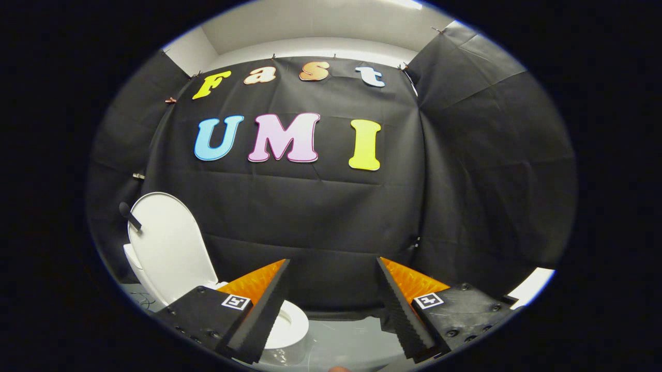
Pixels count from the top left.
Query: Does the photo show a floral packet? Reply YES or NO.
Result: NO
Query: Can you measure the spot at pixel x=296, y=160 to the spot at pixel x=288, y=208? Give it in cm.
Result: Approximately 26.8 centimetres.
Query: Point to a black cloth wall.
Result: x=320, y=217
